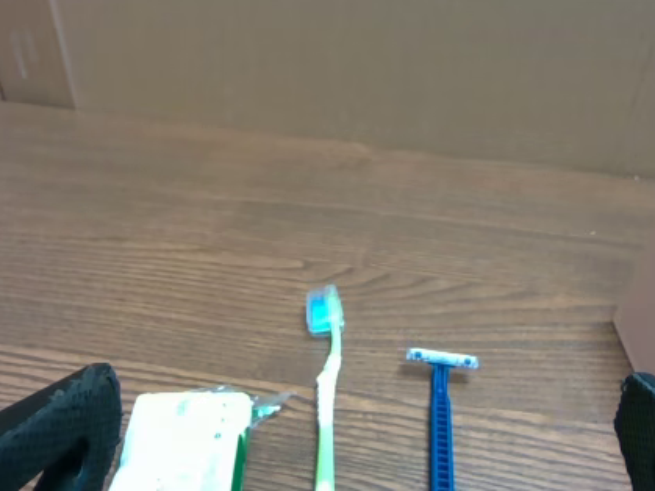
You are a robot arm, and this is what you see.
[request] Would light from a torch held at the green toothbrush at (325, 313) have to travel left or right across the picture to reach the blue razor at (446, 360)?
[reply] Right.
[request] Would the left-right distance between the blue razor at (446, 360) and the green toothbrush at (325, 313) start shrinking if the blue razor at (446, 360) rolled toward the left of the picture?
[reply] Yes.
